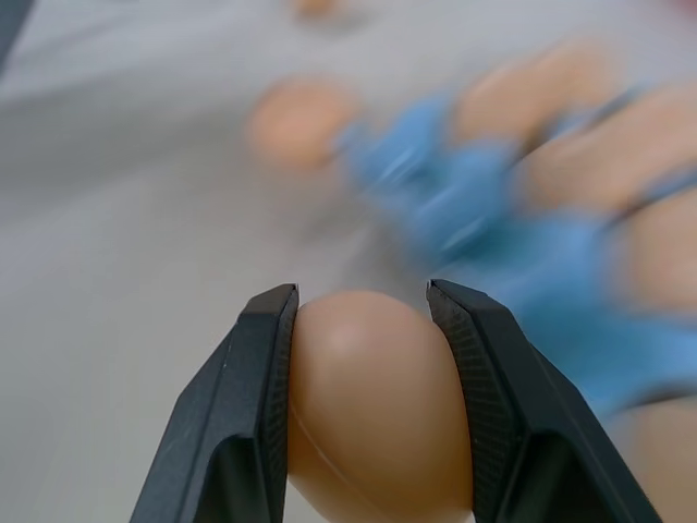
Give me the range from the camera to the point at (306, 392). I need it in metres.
0.073 metres from the camera.
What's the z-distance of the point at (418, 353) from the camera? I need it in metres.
That's 0.076 metres.
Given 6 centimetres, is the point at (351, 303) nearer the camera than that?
no
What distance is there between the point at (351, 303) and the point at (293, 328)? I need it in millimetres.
Estimated: 12 millimetres.
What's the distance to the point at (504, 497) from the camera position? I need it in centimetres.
Estimated at 6.0 centimetres.
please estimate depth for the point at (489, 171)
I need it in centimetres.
The depth is 16.0 centimetres.
